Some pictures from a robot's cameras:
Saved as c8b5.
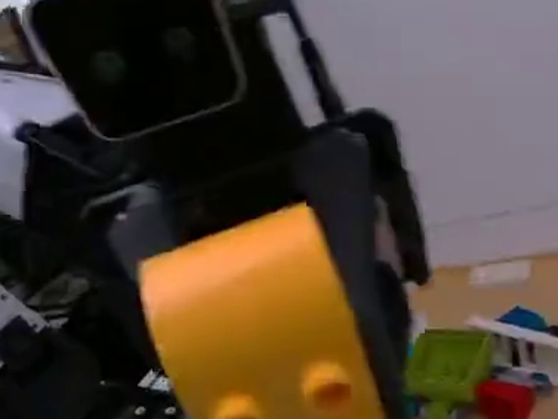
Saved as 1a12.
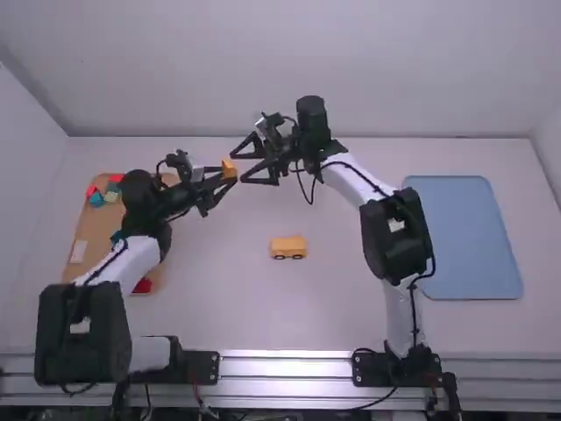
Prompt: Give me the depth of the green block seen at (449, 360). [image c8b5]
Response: 47.0 cm

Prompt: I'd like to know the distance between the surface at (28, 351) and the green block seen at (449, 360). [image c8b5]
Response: 32.4 cm

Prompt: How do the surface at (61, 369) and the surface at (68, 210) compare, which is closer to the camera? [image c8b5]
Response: the surface at (68, 210)

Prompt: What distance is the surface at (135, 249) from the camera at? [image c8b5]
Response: 15.5 cm

